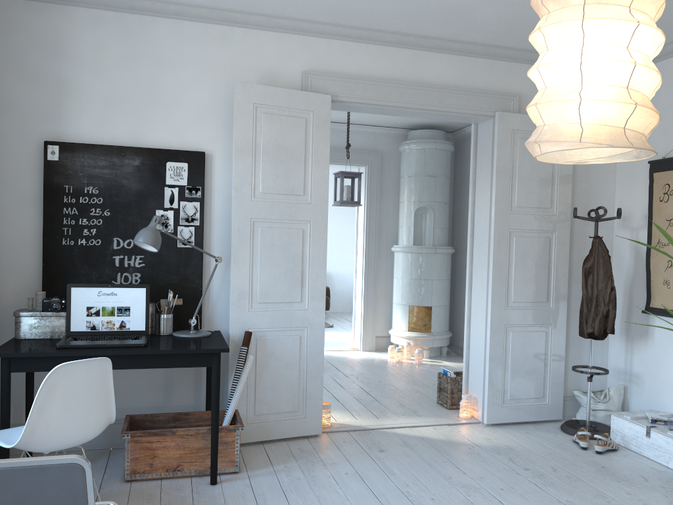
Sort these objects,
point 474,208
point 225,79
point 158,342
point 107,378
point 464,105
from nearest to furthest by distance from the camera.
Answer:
point 107,378 < point 158,342 < point 225,79 < point 464,105 < point 474,208

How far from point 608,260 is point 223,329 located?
274cm

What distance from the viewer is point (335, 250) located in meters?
11.4

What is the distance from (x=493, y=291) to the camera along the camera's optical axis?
171 inches

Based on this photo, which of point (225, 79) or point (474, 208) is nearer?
point (225, 79)

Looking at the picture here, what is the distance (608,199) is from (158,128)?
11.4 feet

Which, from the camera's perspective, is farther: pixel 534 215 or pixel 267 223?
pixel 534 215

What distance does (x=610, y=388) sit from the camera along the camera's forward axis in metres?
4.54

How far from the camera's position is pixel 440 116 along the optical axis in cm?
435

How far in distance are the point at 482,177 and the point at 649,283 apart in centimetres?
145

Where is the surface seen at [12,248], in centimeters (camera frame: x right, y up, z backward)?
(-197, 9, -354)

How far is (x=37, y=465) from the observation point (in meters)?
1.41

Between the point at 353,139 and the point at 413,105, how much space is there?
3.12 meters

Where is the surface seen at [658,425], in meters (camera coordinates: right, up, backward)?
(2.13, -1.07, -3.84)

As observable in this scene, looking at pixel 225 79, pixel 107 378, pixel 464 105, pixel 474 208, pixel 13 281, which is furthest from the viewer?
pixel 474 208

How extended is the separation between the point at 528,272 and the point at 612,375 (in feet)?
3.83

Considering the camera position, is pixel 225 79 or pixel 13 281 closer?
pixel 13 281

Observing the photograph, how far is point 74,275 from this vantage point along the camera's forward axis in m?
3.58

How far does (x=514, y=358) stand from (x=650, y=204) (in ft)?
4.96

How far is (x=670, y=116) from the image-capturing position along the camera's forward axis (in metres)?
4.20

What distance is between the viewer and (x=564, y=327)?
178 inches

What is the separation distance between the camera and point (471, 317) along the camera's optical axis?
4668 mm

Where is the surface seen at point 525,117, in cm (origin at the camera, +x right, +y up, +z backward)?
(141, 109, -436)
